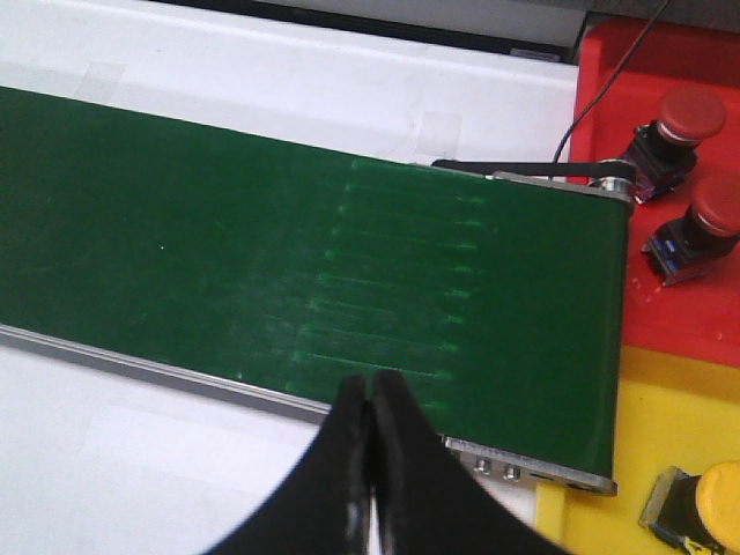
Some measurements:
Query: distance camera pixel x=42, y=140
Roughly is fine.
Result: roughly 36 centimeters
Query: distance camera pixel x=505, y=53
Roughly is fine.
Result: roughly 47 centimeters
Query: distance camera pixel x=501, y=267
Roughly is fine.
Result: roughly 30 centimeters
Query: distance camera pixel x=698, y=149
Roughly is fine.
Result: roughly 41 centimeters
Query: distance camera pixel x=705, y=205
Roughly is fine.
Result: roughly 31 centimeters
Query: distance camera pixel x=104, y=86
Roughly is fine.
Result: roughly 47 centimeters
